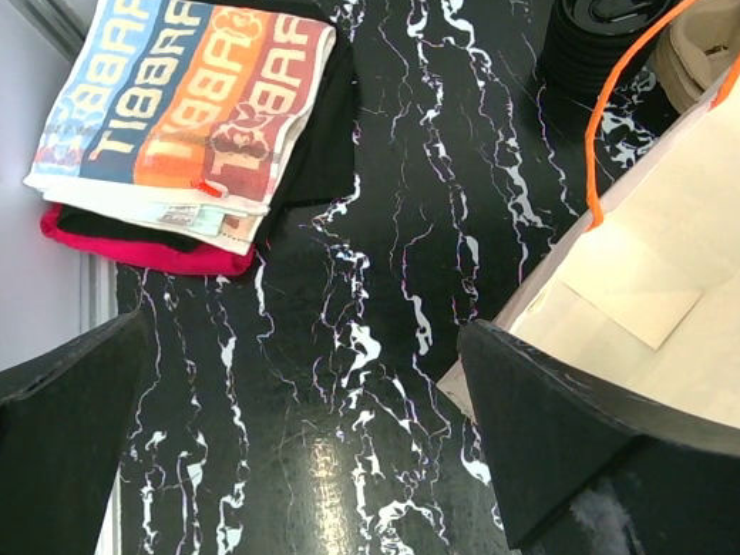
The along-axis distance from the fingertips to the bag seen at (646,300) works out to 187 millimeters.
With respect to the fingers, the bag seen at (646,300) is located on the right.
